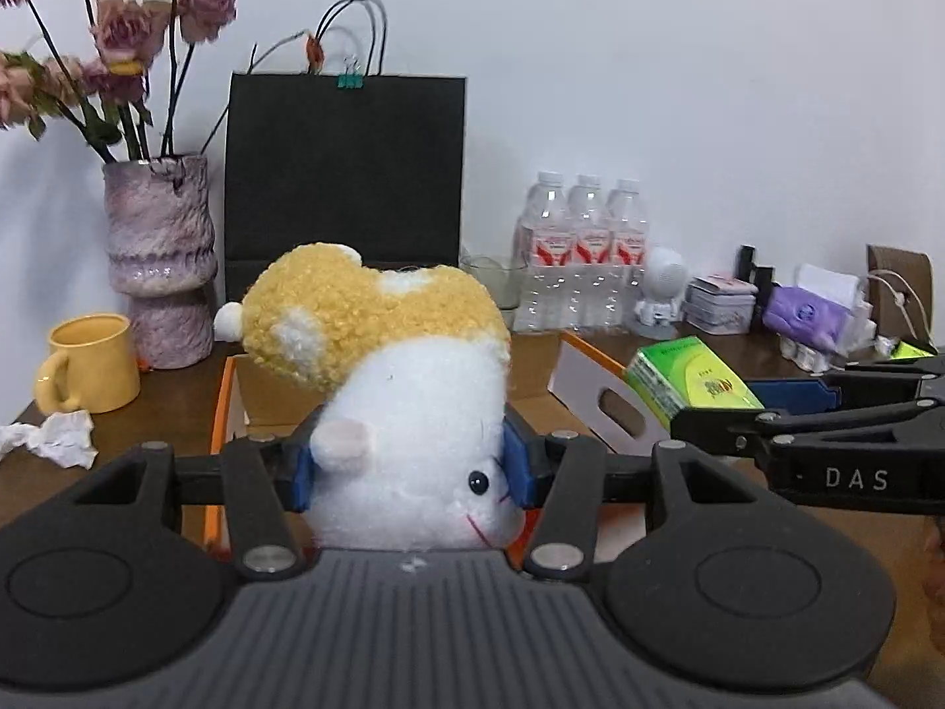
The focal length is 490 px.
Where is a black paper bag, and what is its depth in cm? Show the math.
Position in the image: (360, 168)
Endpoints: (224, 186), (460, 190)
Apparent size = √((460 - 224)² + (190 - 186)²) = 236 px
Actual size ≈ 24.8 cm
Depth = focal length · actual size / apparent size = 490 · 24.8 / 236 = 51.5 cm
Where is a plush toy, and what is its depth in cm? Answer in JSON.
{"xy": [408, 353], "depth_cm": 14.2}
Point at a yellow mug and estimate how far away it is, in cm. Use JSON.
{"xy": [89, 370], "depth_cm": 39.8}
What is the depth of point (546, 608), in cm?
4.9
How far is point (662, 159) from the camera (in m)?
0.673
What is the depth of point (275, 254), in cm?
50.6
